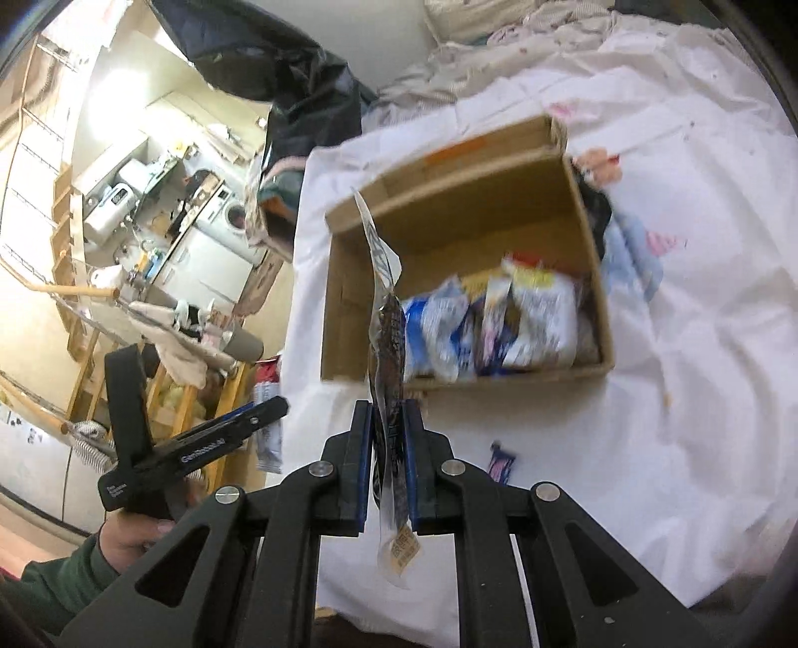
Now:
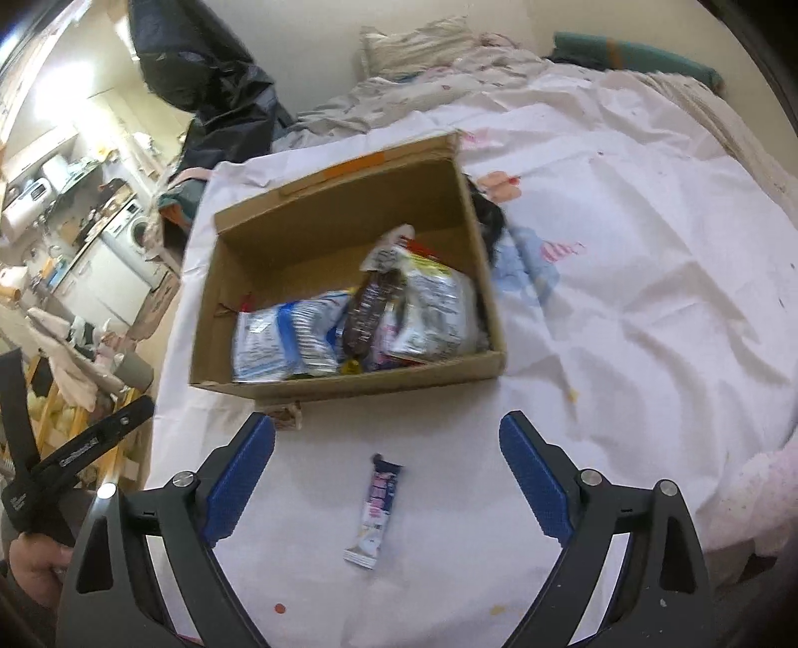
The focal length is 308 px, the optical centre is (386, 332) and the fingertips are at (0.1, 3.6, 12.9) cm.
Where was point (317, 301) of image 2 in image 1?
[441, 304]
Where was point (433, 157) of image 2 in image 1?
[542, 156]
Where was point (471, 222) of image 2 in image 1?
[583, 222]
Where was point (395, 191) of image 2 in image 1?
[503, 187]
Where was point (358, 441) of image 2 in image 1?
[477, 431]
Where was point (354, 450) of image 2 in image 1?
[473, 438]
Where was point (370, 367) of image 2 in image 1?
[489, 368]
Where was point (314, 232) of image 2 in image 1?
[427, 228]
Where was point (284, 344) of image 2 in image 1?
[411, 344]
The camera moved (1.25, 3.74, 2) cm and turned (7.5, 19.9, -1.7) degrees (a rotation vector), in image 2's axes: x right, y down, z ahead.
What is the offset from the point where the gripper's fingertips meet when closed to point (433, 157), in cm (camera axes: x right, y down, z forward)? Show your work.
Match in image 1: (542, 156)
Lens distortion: too large to triangulate
Estimated depth ≈ 23.8 cm
Right of the camera ≈ 4.2 cm
Down from the camera ≈ -15.4 cm
From the fingertips = (right, down, depth) − fingertips = (4.2, -15.4, 23.8) − (0.1, 3.6, 12.9) = (4.1, -19.0, 10.9) cm
Is that point where the fingertips would close? no
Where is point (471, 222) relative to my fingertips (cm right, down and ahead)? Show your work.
Match in image 1: (583, 222)
Lens distortion: too large to triangulate
Estimated depth ≈ 21.6 cm
Right of the camera ≈ 6.4 cm
Down from the camera ≈ -8.3 cm
From the fingertips = (right, down, depth) − fingertips = (6.4, -8.3, 21.6) − (0.1, 3.6, 12.9) = (6.3, -11.9, 8.7) cm
Is that point where the fingertips would close? no
